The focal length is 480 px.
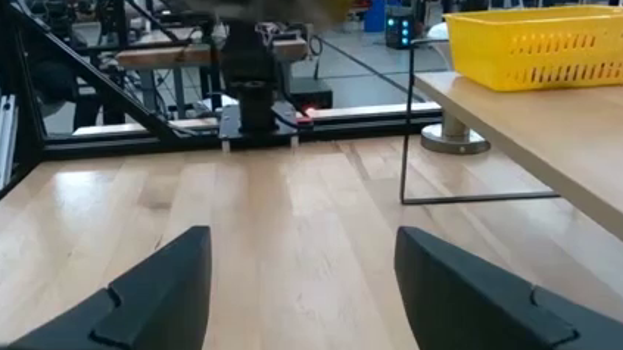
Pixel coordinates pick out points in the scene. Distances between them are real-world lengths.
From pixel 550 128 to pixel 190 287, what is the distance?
285 mm

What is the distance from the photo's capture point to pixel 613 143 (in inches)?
11.11

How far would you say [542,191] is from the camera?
1.881 ft

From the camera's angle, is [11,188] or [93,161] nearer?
[11,188]

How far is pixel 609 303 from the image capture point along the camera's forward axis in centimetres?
38.6

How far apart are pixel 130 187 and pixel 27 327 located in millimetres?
274

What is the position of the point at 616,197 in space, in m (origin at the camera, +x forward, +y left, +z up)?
(0.216, -0.129, -0.010)

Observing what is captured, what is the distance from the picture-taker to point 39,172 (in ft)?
2.186

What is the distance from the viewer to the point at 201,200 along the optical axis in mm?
569

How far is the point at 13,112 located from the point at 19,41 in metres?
0.104

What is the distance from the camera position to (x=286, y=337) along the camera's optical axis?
351 millimetres

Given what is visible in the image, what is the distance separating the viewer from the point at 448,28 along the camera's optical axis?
0.477 m

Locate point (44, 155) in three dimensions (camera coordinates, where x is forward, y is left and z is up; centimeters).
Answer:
(71.2, 41.9, 3.1)

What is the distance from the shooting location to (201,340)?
92 mm

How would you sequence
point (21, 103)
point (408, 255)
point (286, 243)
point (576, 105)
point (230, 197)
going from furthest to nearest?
point (21, 103)
point (230, 197)
point (286, 243)
point (576, 105)
point (408, 255)

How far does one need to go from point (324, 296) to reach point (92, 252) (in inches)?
9.49

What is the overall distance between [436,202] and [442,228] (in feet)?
0.201

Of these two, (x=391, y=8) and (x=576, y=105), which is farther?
(x=391, y=8)

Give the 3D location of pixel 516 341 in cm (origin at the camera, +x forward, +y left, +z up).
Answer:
(6.9, -2.8, -2.3)

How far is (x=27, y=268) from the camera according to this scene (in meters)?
0.436

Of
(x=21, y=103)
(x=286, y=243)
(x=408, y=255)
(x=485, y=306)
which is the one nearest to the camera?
(x=485, y=306)

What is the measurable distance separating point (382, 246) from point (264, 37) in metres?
0.367

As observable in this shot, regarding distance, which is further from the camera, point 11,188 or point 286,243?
point 11,188
